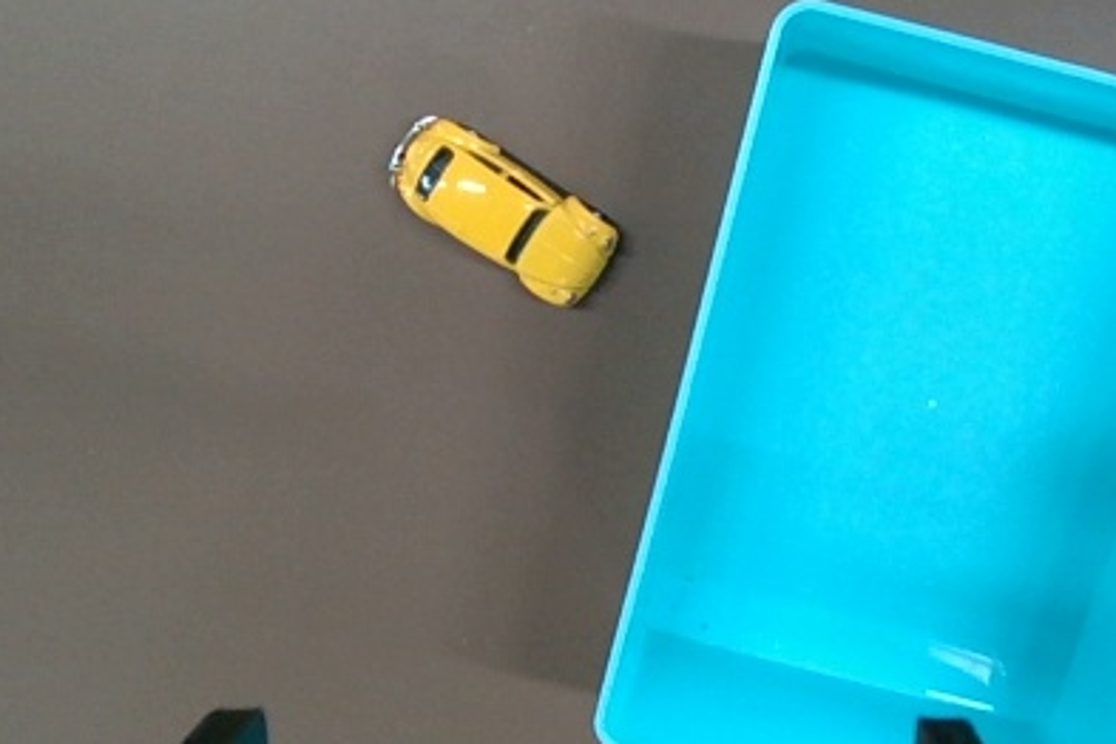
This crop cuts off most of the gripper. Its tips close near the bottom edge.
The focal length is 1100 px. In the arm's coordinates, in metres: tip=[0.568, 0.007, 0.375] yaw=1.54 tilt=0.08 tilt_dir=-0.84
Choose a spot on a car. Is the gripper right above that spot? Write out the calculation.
Car: pixel (504, 214)
Spot straight below the gripper: (688, 332)
Offset right in the image ≈ -0.083 m
Offset up in the image ≈ 0.060 m
Image right, in the arm's axes = (cos(yaw), sin(yaw)) = (cos(1.54), sin(1.54)) = (0.031, 1.000)
Image up, in the arm's axes = (-sin(yaw), cos(yaw)) = (-1.000, 0.031)
Move = offset right × image right + offset up × image up = -0.083 × (0.031, 1.000) + 0.060 × (-1.000, 0.031) = (-0.063, -0.081) m
Goal = tip + move = (0.568, 0.007) + (-0.063, -0.081) = (0.505, -0.074) m
Length of the move = √((-0.063)² + (-0.081)²) = 0.103 m
Lined up (within 0.02 m)? 0.103 ≥ 0.02, so no
